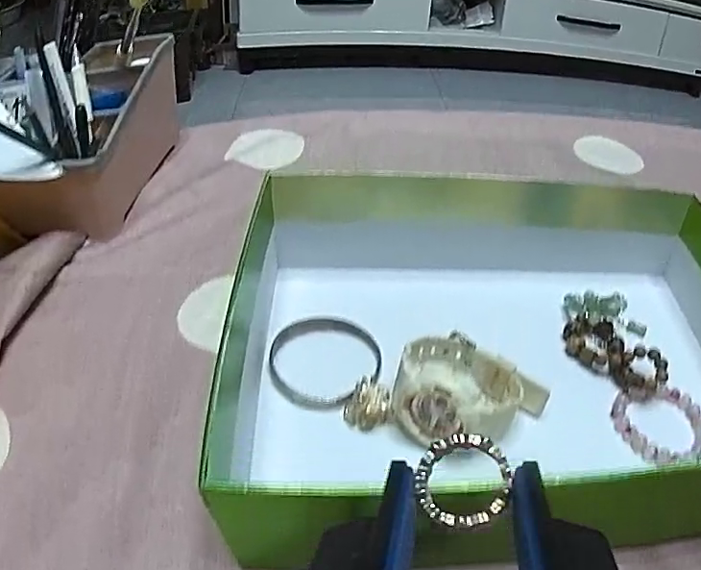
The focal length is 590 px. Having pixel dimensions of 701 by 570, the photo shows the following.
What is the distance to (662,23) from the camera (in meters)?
1.706

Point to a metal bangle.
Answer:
(323,359)

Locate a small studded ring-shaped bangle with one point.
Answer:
(462, 483)

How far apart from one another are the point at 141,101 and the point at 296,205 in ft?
0.622

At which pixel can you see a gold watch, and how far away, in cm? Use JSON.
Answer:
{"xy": [452, 392], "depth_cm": 25.8}

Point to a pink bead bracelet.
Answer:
(659, 426)

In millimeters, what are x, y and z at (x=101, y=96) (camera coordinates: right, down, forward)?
(-215, -159, 452)

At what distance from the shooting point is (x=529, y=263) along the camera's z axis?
377 mm

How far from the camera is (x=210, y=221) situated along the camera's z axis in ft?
1.414

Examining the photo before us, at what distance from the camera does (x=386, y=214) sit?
1.168ft

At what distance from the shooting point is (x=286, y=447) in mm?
282

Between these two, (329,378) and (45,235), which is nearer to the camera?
(329,378)

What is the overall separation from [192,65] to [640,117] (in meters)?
1.438

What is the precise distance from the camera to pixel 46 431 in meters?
0.289

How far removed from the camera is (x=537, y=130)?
21.61 inches

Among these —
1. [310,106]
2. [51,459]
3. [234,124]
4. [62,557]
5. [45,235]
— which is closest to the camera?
[62,557]

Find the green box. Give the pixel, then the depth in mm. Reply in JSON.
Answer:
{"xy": [653, 506], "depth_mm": 201}

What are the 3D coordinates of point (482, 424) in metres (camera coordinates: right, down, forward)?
(0.060, 0.064, 0.260)

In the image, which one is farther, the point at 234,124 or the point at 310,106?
the point at 310,106

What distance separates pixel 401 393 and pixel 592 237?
18.0 cm

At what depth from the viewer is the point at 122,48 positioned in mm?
424

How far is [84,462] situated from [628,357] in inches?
11.87
